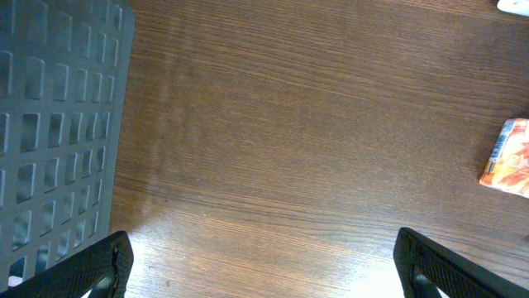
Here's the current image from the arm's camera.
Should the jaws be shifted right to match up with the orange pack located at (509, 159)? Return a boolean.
True
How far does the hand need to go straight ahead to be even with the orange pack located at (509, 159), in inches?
6.8
